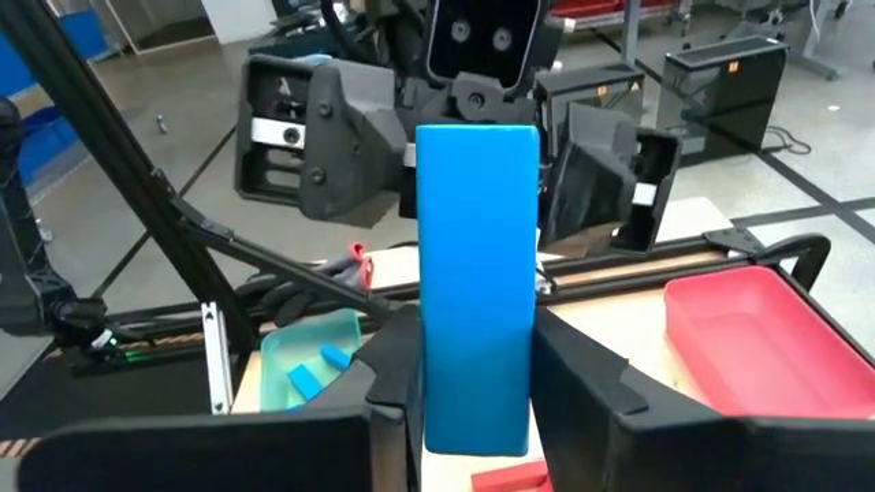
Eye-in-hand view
Could you tell me how long the block is in the real world in centimetres? Answer in a sentence.
=> The estimated length of the block is 7 centimetres.
If I'm looking through this camera, how far away is the block in centimetres? Answer in a sentence.
=> From the lens, the block is about 9 centimetres away.
